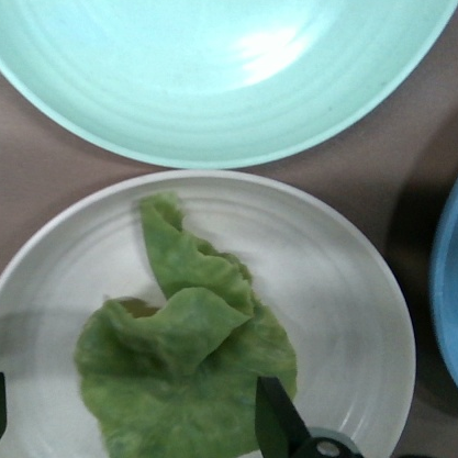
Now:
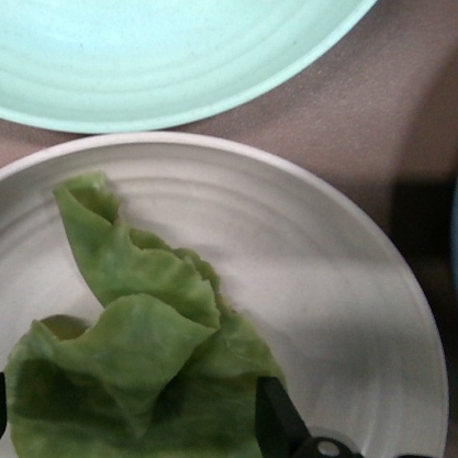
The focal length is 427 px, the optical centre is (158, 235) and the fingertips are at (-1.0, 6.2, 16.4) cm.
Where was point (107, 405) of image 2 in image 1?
[159, 367]
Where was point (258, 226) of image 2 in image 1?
[286, 241]
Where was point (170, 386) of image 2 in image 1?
[208, 356]
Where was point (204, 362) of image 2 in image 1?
[237, 339]
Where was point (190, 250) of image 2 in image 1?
[232, 255]
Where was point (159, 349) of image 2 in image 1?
[208, 329]
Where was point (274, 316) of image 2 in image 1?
[290, 309]
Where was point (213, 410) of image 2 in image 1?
[238, 376]
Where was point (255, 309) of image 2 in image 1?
[277, 302]
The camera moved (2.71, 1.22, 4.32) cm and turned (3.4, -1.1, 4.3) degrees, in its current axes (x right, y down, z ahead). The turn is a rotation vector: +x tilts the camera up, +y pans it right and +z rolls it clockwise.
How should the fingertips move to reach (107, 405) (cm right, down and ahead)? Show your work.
Match in image 1: (159, 367)
Lens distortion: small
Corrected for the turn = (159, 367) rotated by (-3.4, 1.1, -4.3) degrees = (178, 395)
Disparity in x = 178 - 107 = 71 px
Pixels from centre = 178 - 158 = 20 px
Depth = (focal length * move right - pixels from centre * move ahead) / disparity = (427 * 2.71 - 20 * 4.32) / 71 = (1157.17 - 86.4) / 71 = 1070.77 / 71 = 15.1 cm
Right of the camera = (x - centre x) * depth / focal length = (107 - 158) * 15.1 / 427 = -1.8 cm
Down from the camera = (y - centre y) * depth / focal length = (405 - 235) * 15.1 / 427 = 6.0 cm
Offset = (right, down, depth) - fingertips = (-1.8, 6.0, 15.1) - (-1.0, 6.2, 16.4) = (-0.8, -0.2, -1.3) cm
Is that point where the fingertips would close? yes
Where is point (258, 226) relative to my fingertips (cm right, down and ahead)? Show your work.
Match in image 1: (286, 241)
Lens distortion: small
Corrected for the turn = (286, 241) rotated by (-3.4, 1.1, -4.3) degrees = (296, 256)
Disparity in x = 296 - 258 = 38 px
Pixels from centre = 296 - 158 = 138 px
Depth = (focal length * move right - pixels from centre * move ahead) / disparity = (427 * 2.71 - 138 * 4.32) / 38 = (1157.17 - 596.16) / 38 = 561.01 / 38 = 14.8 cm
Right of the camera = (x - centre x) * depth / focal length = (258 - 158) * 14.8 / 427 = 3.5 cm
Down from the camera = (y - centre y) * depth / focal length = (226 - 235) * 14.8 / 427 = -0.3 cm
Offset = (right, down, depth) - fingertips = (3.5, -0.3, 14.8) - (-1.0, 6.2, 16.4) = (4.5, -6.5, -1.6) cm
Is that point where the fingertips would close? no
